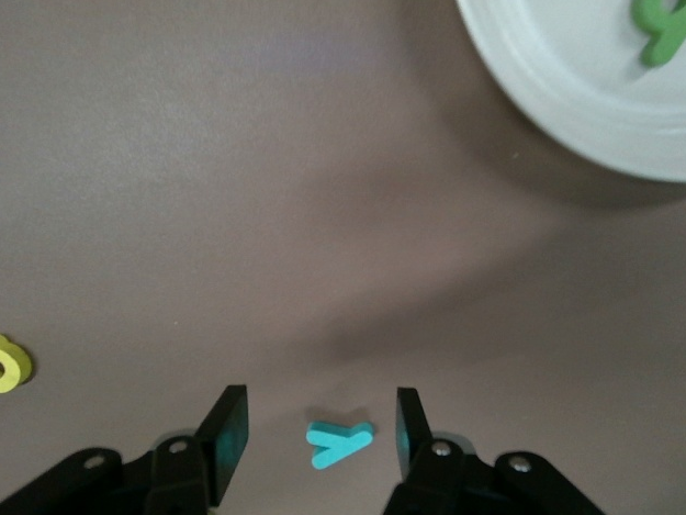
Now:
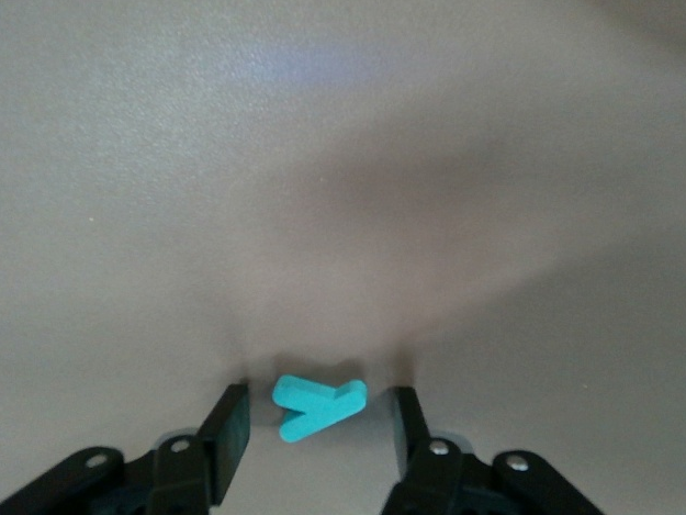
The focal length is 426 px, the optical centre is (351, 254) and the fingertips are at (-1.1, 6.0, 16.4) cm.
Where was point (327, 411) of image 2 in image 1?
[345, 446]
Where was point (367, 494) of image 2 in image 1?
[376, 503]
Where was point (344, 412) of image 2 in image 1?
[357, 446]
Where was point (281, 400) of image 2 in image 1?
[312, 439]
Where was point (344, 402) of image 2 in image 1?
[357, 439]
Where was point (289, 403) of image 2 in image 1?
[317, 441]
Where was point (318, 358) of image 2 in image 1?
[337, 408]
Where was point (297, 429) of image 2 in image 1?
[325, 459]
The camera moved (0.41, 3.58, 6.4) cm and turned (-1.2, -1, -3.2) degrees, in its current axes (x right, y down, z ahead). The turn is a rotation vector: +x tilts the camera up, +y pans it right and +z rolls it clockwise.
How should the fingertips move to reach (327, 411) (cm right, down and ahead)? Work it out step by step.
In image 1: (345, 446)
Lens distortion: small
Corrected for the turn = (345, 446) rotated by (1.2, 1, 3.2) degrees = (342, 435)
Disparity in y = 435 - 411 = 24 px
Pixels from centre = 435 - 254 = 181 px
Depth = (focal length * move down - pixels from centre * move ahead) / disparity = (426 * 3.58 - 181 * 6.4) / 24 = (1525.08 - 1158.4) / 24 = 366.68 / 24 = 15.3 cm
Right of the camera = (x - centre x) * depth / focal length = (327 - 351) * 15.3 / 426 = -0.9 cm
Down from the camera = (y - centre y) * depth / focal length = (411 - 254) * 15.3 / 426 = 5.6 cm
Offset = (right, down, depth) - fingertips = (-0.9, 5.6, 15.3) - (-1.1, 6.0, 16.4) = (0.2, -0.4, -1.1) cm
Between the fingers? yes
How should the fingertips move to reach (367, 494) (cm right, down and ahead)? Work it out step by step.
In image 1: (376, 503)
Lens distortion: small
Corrected for the turn = (376, 503) rotated by (1.2, 1, 3.2) degrees = (370, 493)
Disparity in x = 370 - 367 = 3 px, too small to triangulate
Depth by eye ~ 16.6 cm
Right of the camera = (x - centre x) * depth / focal length = (367 - 351) * 16.6 / 426 = 0.6 cm
Down from the camera = (y - centre y) * depth / focal length = (494 - 254) * 16.6 / 426 = 9.4 cm
Offset = (right, down, depth) - fingertips = (0.6, 9.4, 16.6) - (-1.1, 6.0, 16.4) = (1.7, 3.4, 0.2) cm
Between the fingers? no
